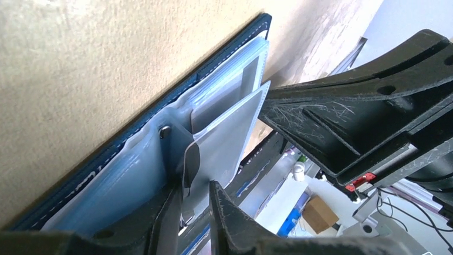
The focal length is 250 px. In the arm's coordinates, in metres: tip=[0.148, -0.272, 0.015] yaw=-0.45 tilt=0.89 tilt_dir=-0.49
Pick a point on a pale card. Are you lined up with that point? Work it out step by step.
Pale card: pixel (228, 138)
Spot straight below the gripper: (194, 184)
Gap right in the picture ≈ 0.024 m
Gap up in the picture ≈ 0.025 m
Picture right, in the arm's axes = (cos(yaw), sin(yaw)) = (cos(-0.45), sin(-0.45)) = (0.900, -0.435)
Picture up, in the arm's axes = (-sin(yaw), cos(yaw)) = (0.435, 0.900)
Move = gap right × picture right + gap up × picture up = 0.024 × (0.900, -0.435) + 0.025 × (0.435, 0.900) = (0.032, 0.012) m
Goal = tip + move = (0.148, -0.272) + (0.032, 0.012) = (0.180, -0.260) m
Length of the move = √(0.032² + 0.012²) = 0.034 m
Lined up (within 0.02 m)? 0.034 ≥ 0.02, so no
